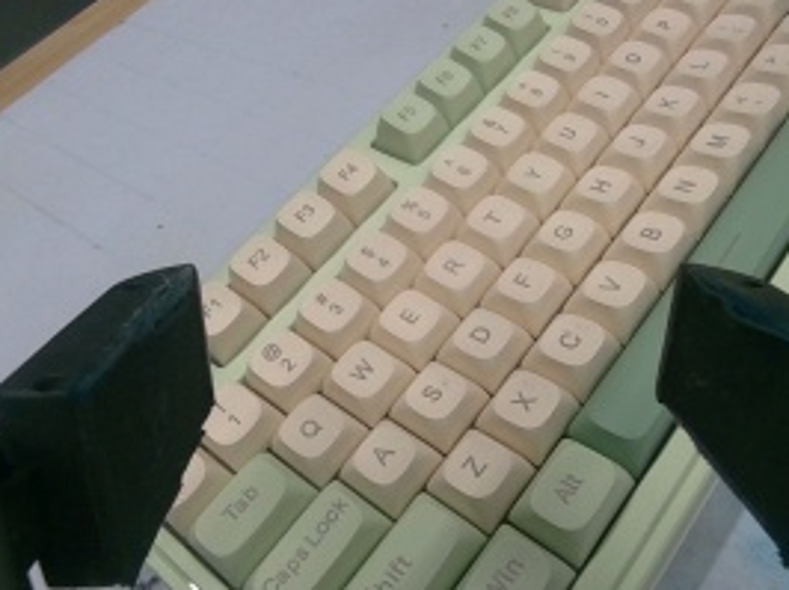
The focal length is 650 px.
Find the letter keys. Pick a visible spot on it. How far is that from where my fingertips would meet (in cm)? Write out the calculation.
Where the fingertips would meet: pixel (432, 319), depth: about 10.8 cm
Letter keys: pixel (473, 348), depth: about 15.5 cm
Forward = object depth - fingertip depth = 15.5 - 10.8 = 4.7 cm
Right of the fingertips: about 1.2 cm
Down from the fingertips: about 0.5 cm
Straight-line distance = sqrt(forward^2 + right^2 + down^2) = sqrt(4.7^2 + 1.2^2 + 0.5^2) = 4.9 cm
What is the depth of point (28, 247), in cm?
27.3
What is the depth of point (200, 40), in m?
0.340
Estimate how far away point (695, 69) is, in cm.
19.1
